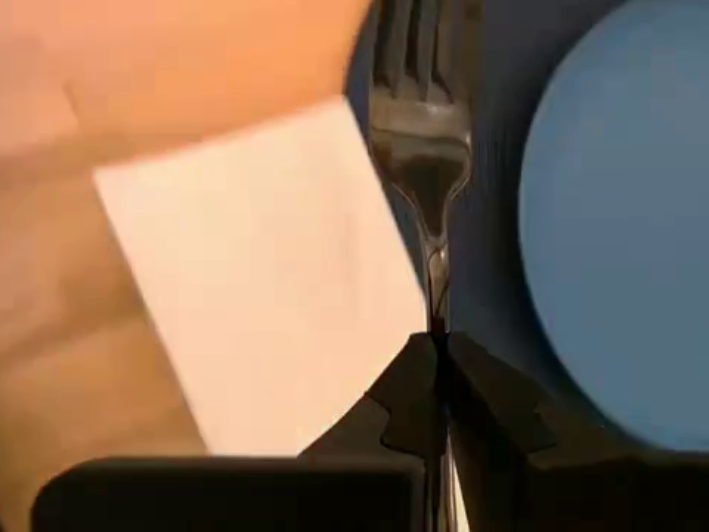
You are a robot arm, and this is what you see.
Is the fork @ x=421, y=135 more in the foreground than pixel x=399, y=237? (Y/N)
Y
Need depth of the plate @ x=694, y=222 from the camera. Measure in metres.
Roughly 0.273 metres
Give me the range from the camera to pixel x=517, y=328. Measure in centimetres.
Roughly 25.3 centimetres
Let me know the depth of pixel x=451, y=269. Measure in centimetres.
Roughly 24.9 centimetres
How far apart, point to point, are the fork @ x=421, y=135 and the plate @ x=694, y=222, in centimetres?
Roughly 25.5 centimetres
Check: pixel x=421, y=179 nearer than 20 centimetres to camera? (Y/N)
Y
